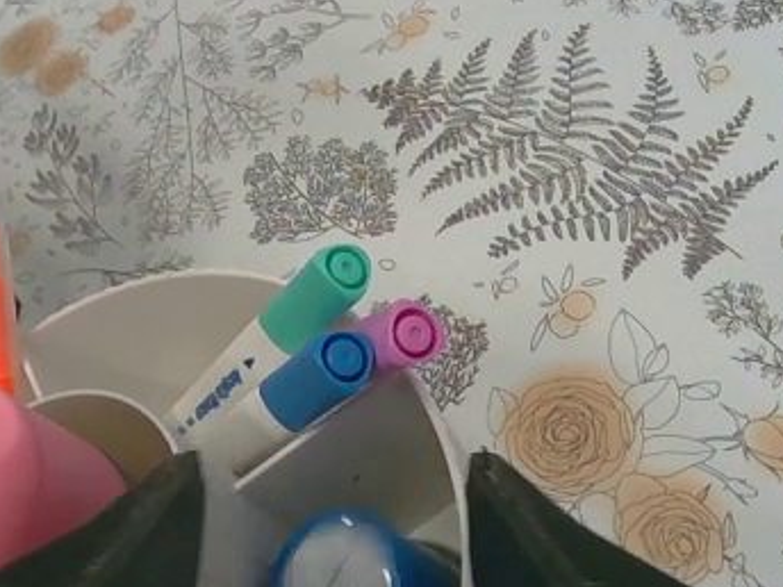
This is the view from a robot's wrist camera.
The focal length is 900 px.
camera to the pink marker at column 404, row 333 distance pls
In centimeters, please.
15.6 centimeters.
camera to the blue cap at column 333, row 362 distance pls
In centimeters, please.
15.8 centimeters.
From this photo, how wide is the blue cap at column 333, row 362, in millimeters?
11 millimeters.
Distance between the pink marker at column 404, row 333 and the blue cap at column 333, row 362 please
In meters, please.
0.014 meters.
